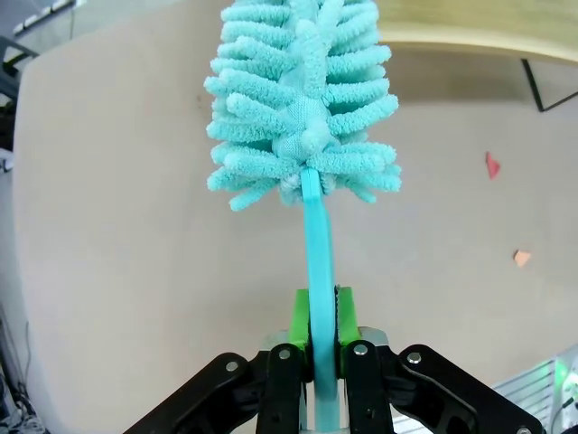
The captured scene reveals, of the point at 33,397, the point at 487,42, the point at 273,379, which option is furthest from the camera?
the point at 33,397

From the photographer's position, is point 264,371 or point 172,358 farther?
point 172,358

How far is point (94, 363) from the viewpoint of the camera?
0.355 metres

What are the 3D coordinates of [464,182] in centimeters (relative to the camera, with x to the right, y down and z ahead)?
(21.7, -4.9, 36.7)

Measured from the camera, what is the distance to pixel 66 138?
0.366m

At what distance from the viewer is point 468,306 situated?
360mm

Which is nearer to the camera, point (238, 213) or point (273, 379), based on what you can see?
point (273, 379)

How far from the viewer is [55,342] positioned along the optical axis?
1.166ft

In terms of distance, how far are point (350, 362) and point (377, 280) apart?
27.8cm

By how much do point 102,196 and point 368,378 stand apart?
0.385 m

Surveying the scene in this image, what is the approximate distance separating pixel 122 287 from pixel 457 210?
16.55 inches

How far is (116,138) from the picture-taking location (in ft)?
1.201

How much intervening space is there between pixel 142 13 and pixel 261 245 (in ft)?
1.228

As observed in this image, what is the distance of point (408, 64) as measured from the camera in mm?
372

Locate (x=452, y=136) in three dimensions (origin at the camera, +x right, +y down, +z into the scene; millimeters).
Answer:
(205, -107, 369)

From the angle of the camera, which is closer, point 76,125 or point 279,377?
point 279,377

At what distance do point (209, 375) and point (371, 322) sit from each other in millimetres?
299

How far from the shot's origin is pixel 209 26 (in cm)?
37.1

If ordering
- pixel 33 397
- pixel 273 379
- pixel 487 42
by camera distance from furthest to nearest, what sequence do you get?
pixel 33 397 → pixel 487 42 → pixel 273 379

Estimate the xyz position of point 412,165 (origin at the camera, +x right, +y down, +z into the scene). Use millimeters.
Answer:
(145, -66, 367)

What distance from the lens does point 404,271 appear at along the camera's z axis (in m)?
0.362

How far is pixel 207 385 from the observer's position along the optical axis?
91 mm

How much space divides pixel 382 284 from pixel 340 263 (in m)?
0.056
